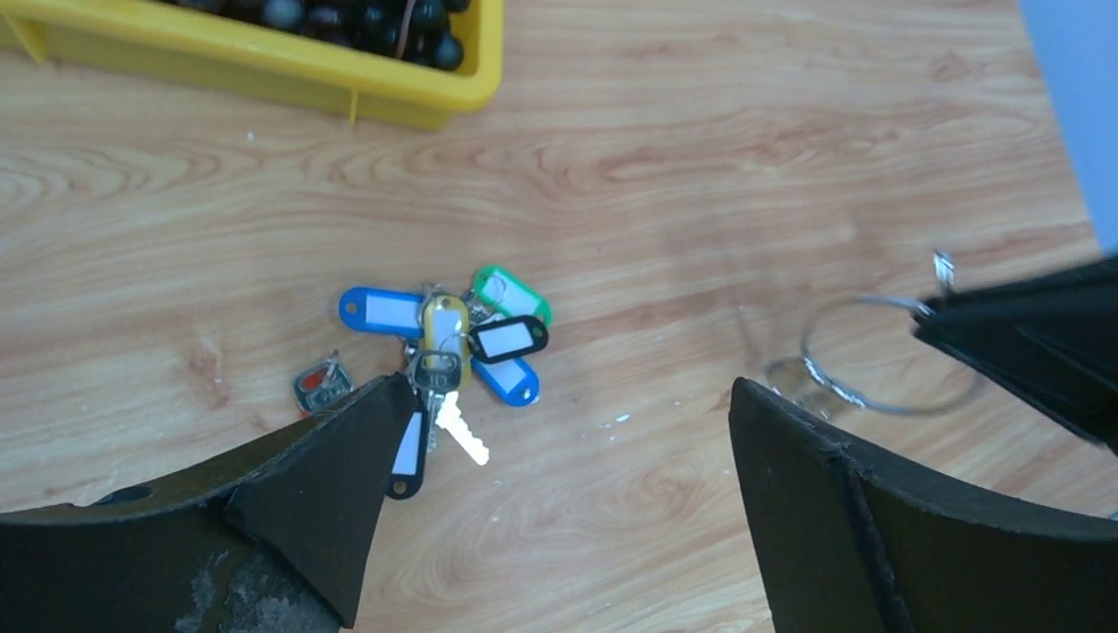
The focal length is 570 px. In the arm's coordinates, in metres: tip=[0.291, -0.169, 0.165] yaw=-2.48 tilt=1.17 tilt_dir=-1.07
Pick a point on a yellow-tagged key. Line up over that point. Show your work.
Yellow-tagged key: pixel (444, 310)
Spot straight below the gripper: (451, 423)
Error right in the picture ≈ -0.009 m
Error up in the picture ≈ 0.054 m
Picture right, in the arm's axes = (cos(yaw), sin(yaw)) = (cos(-2.48), sin(-2.48)) = (-0.789, -0.614)
Picture up, in the arm's axes = (-sin(yaw), cos(yaw)) = (0.614, -0.789)
Move = error right · picture right + error up · picture up = -0.009 · (-0.789, -0.614) + 0.054 · (0.614, -0.789) = (0.040, -0.037) m
Target = tip + move = (0.291, -0.169) + (0.040, -0.037) = (0.331, -0.206) m
Length of the move = √(0.040² + (-0.037)²) = 0.054 m
Already lined up (within 0.02 m)? 0.054 ≥ 0.02, so no
